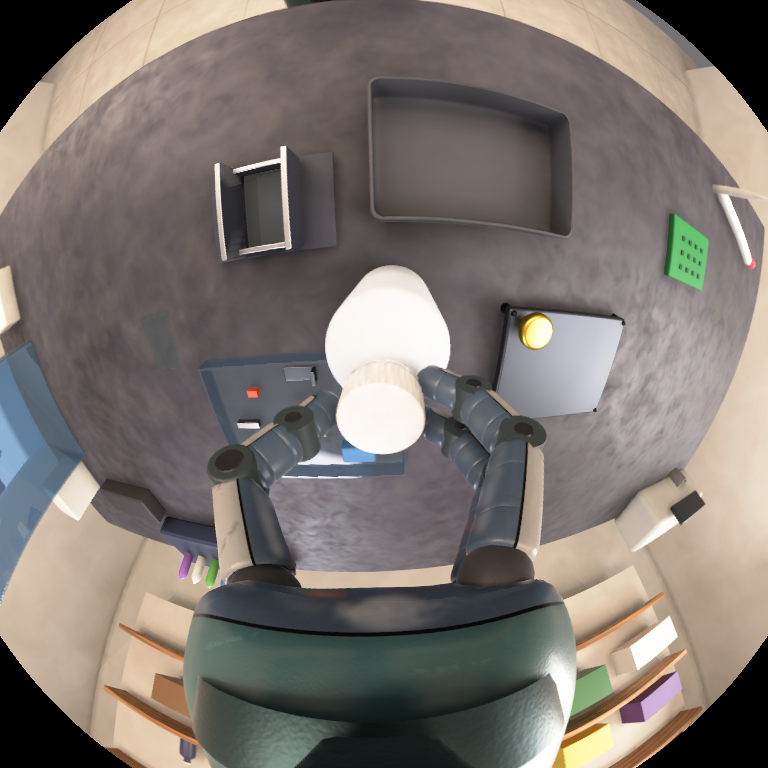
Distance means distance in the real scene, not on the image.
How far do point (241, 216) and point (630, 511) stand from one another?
105.0 cm

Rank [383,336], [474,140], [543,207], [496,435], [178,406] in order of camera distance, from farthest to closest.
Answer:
[178,406], [543,207], [474,140], [383,336], [496,435]

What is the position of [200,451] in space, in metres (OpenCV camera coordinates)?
(-0.277, 0.102, 0.346)

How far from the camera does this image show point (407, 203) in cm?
20.5

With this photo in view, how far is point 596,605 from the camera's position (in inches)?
38.36

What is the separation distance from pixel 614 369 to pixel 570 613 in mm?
1780

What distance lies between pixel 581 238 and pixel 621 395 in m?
0.268

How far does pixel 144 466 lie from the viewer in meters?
0.369

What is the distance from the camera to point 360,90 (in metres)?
0.145

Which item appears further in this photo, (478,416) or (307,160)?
(307,160)

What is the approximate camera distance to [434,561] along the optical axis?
55.1 centimetres

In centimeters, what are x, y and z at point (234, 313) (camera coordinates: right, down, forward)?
(-15.3, -7.2, 24.9)

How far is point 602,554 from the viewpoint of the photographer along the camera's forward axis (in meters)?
1.483

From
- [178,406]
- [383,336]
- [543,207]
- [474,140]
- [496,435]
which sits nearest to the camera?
[496,435]

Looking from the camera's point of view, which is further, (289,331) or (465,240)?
(289,331)

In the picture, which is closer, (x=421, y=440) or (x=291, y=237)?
(x=291, y=237)

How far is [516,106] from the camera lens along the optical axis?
0.441ft

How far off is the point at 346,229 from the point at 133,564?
3025 millimetres

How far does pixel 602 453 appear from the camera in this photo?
397 mm

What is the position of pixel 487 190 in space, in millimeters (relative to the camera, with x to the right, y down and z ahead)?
(94, -176, 197)

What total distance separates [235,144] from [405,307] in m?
0.241

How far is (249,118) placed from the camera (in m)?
0.149

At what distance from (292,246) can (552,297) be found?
0.262m
